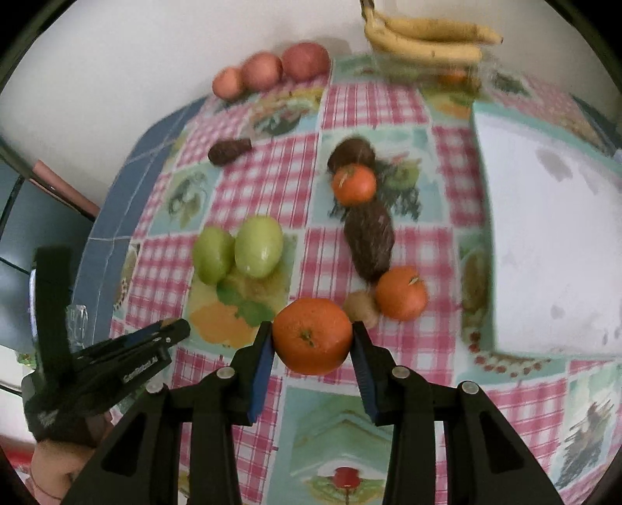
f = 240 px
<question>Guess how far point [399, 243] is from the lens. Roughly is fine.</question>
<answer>18 centimetres</answer>
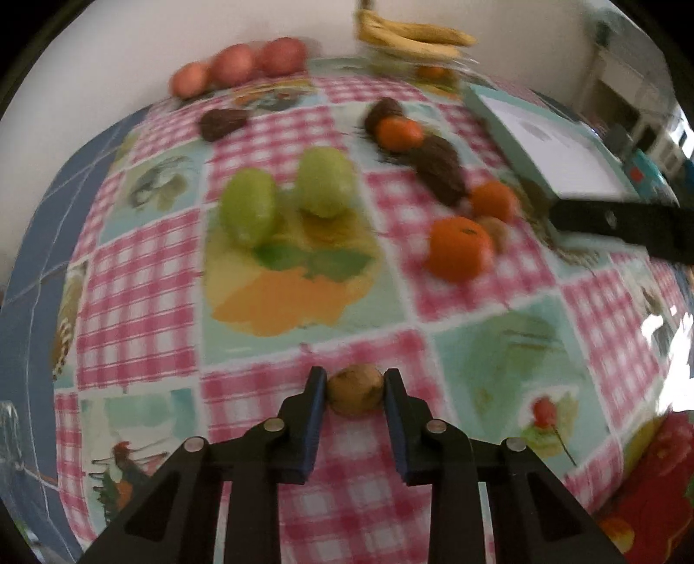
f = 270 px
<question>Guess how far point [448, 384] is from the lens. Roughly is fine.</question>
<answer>13 centimetres</answer>
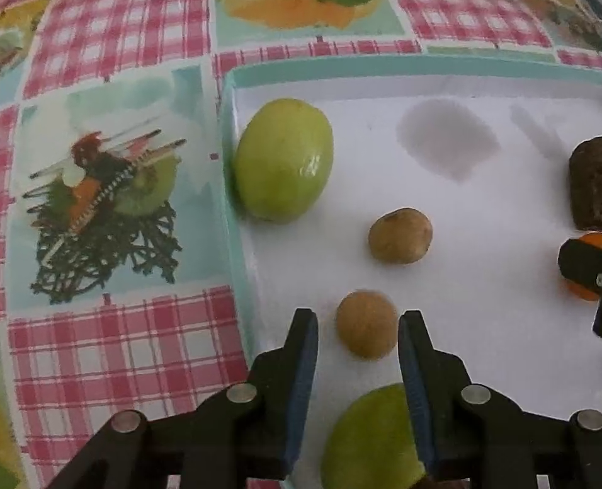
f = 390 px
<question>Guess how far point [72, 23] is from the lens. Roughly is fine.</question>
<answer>20 centimetres</answer>
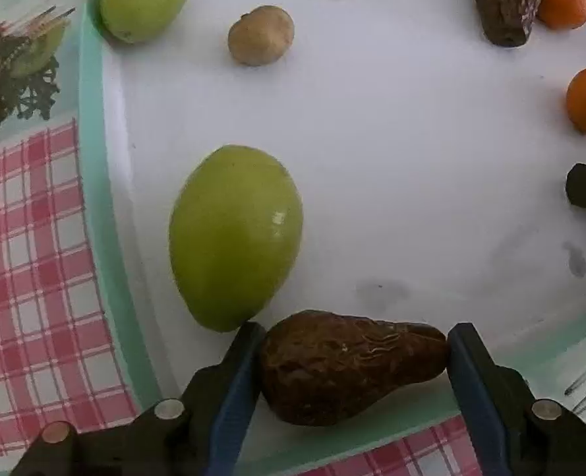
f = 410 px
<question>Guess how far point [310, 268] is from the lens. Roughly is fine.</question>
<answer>14 centimetres</answer>
